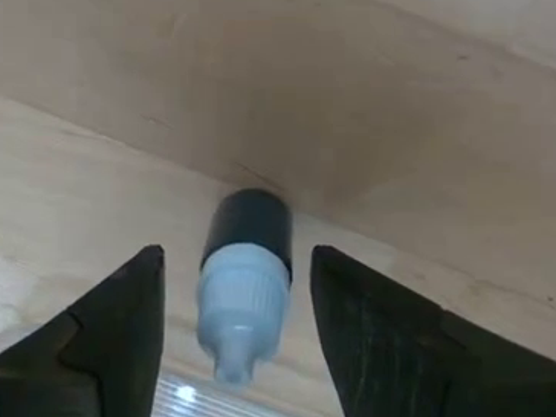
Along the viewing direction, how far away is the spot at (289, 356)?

About 13.8cm

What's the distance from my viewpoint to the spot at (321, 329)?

About 10.2cm

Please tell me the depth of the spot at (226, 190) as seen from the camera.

About 11.6cm

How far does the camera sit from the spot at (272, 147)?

About 11.1cm

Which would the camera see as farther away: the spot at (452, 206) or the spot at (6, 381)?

The spot at (452, 206)

